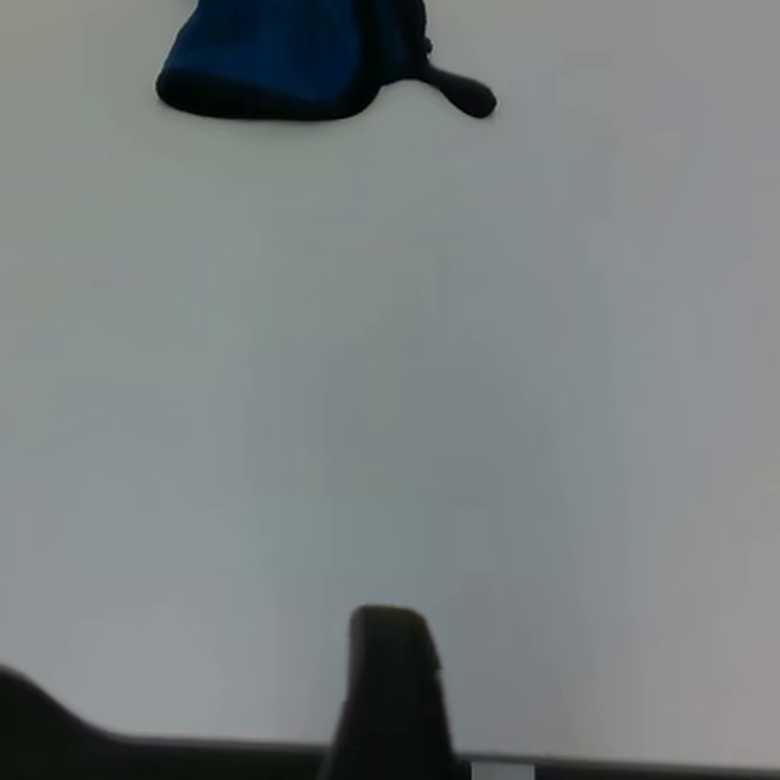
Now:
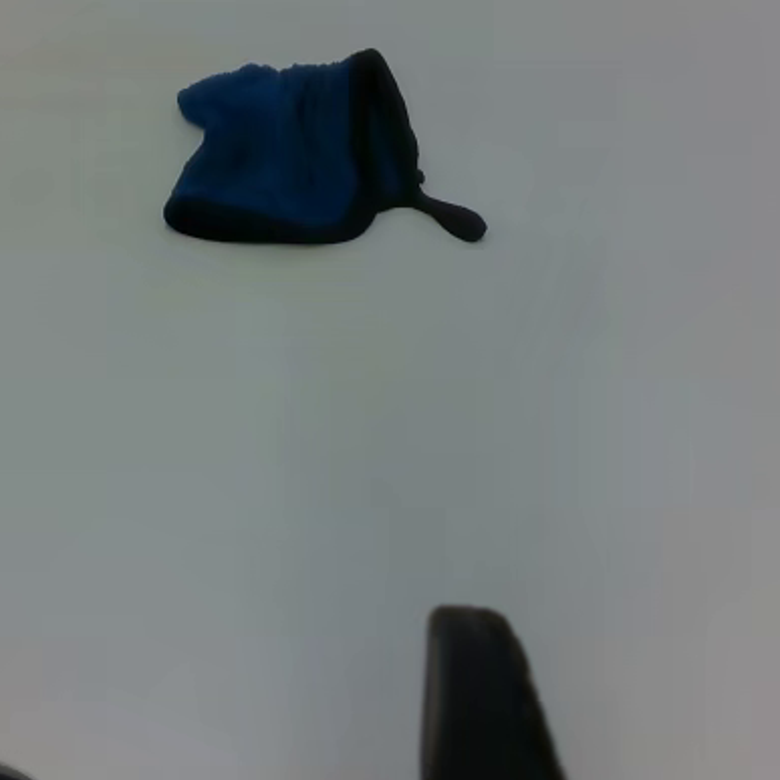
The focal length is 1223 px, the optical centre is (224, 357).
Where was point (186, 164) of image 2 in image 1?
[179, 32]
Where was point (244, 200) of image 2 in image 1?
[241, 72]
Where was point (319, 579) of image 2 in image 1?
[318, 474]
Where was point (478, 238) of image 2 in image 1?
[487, 114]
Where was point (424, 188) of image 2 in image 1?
[431, 58]
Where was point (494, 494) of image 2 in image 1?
[499, 386]
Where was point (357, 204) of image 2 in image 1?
[360, 76]
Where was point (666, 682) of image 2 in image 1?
[669, 577]
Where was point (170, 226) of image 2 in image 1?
[163, 101]
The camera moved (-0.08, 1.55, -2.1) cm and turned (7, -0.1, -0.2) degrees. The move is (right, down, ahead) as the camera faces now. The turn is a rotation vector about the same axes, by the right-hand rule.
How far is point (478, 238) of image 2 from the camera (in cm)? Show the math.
Same point in image 1: (487, 114)
Lens distortion: small
With the camera's turn undone = (487, 114) rotated by (-7, 0.1, 0.2) degrees = (485, 267)
Shift in y = 267 - 238 = 29 px
Pixels from centre = 267 - 357 = -90 px
Depth = (focal length * move down - pixels from centre * move ahead) / shift = (1223 * 1.55 - (-90) * (-2.1)) / 29 = (1895.65 - 189) / 29 = 1706.65 / 29 = 58.9 cm
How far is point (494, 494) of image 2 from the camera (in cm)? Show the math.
Same point in image 1: (499, 386)
Lens distortion: small
With the camera's turn undone = (499, 386) rotated by (-7, 0.1, 0.2) degrees = (504, 538)
Shift in y = 538 - 494 = 44 px
Pixels from centre = 538 - 357 = 181 px
Depth = (focal length * move down - pixels from centre * move ahead) / shift = (1223 * 1.55 - 181 * (-2.1)) / 44 = (1895.65 - (-380.1)) / 44 = 2275.75 / 44 = 51.7 cm
